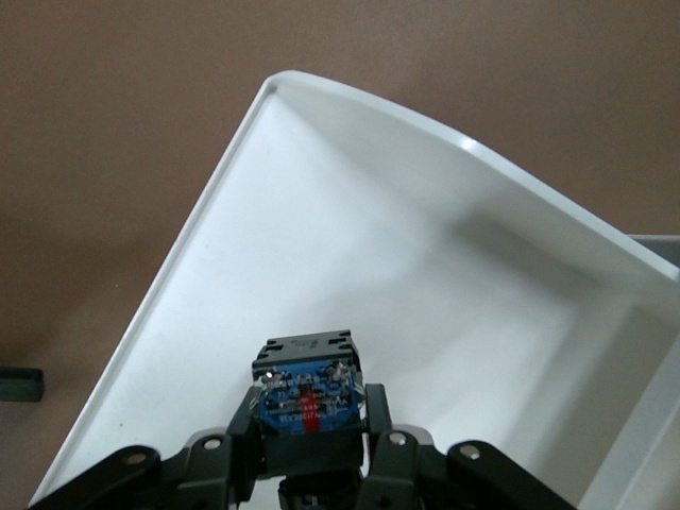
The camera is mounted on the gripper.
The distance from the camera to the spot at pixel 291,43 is 32cm.
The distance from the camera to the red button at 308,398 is 13cm.
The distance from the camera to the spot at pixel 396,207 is 19cm.
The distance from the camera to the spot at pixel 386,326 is 21cm.
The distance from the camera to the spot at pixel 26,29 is 30cm.
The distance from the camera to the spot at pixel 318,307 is 20cm.
